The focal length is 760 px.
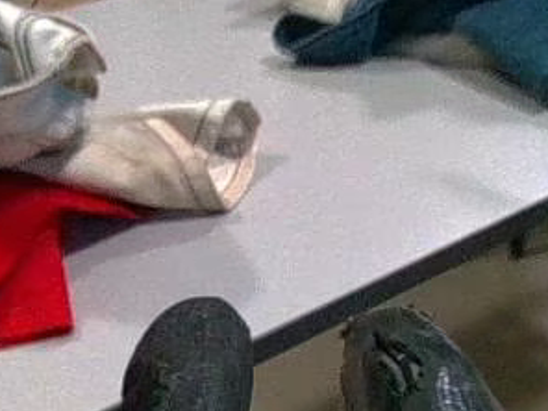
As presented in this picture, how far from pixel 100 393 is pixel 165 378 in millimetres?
248

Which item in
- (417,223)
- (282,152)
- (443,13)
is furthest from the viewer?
(443,13)

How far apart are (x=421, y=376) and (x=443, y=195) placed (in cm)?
36.4

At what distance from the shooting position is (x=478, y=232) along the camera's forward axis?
394mm

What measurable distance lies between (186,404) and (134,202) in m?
0.357

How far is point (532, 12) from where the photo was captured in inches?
21.34

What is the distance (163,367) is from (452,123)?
46.1 centimetres

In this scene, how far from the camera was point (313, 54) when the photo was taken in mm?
625

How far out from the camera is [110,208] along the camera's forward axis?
40.5cm

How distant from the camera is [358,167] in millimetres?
469

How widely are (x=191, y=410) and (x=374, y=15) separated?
0.571m

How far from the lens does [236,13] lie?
0.805m

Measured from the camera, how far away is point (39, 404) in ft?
0.998

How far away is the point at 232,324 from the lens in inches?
3.57

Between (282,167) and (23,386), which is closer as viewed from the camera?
(23,386)

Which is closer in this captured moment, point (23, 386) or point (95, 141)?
point (23, 386)

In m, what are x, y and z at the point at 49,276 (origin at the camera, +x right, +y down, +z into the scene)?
(-0.110, 0.035, 0.363)

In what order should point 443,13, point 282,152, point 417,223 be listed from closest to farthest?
point 417,223
point 282,152
point 443,13

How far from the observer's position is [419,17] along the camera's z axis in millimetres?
619

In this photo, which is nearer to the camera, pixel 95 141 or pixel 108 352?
pixel 108 352

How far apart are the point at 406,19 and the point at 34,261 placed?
38.0cm

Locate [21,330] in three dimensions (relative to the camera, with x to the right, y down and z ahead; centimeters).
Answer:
(-11.7, 5.8, 34.1)

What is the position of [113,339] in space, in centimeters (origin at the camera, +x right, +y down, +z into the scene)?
(-7.3, 6.2, 33.8)
